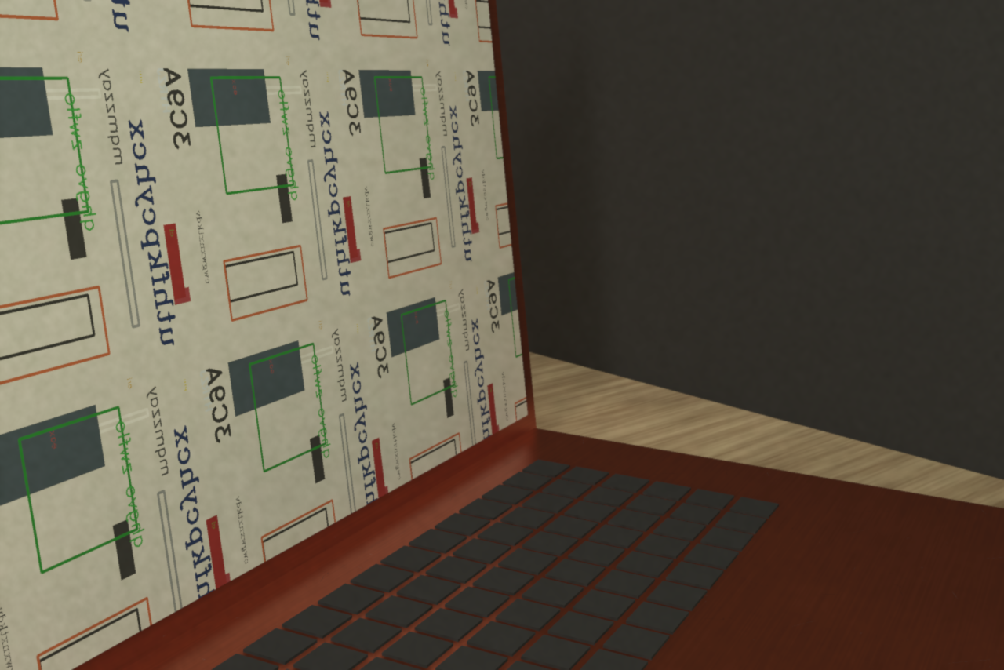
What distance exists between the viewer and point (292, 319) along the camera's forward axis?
420 mm

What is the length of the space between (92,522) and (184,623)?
0.173 feet

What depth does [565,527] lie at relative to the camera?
0.460 meters

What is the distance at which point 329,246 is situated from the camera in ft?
1.443

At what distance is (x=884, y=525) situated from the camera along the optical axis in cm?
47.1

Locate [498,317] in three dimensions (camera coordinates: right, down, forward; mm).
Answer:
(-2, -8, 555)

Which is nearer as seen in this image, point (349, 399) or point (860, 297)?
point (349, 399)

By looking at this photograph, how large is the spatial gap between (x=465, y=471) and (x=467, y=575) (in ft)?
0.368

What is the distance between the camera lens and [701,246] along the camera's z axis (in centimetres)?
67.5

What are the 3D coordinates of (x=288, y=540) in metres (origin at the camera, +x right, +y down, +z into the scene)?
(-0.076, 0.073, 0.417)

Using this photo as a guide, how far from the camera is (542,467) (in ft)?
1.730

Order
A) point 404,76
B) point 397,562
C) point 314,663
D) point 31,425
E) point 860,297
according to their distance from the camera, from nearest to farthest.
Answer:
point 31,425 → point 314,663 → point 397,562 → point 404,76 → point 860,297

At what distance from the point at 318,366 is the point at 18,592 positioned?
14.4 centimetres

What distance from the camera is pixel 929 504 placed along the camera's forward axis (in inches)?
19.43

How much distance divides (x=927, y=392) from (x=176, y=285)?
38.1 centimetres

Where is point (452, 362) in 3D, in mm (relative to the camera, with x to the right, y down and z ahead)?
(-22, 12, 518)

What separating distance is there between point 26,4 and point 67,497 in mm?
136

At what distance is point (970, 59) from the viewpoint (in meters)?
0.545

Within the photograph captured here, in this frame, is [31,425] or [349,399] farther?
[349,399]

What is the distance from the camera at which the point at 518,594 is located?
0.404 meters

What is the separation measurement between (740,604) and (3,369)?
0.244 metres

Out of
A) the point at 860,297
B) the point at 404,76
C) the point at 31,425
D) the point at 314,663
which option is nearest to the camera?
the point at 31,425

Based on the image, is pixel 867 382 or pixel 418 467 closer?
pixel 418 467
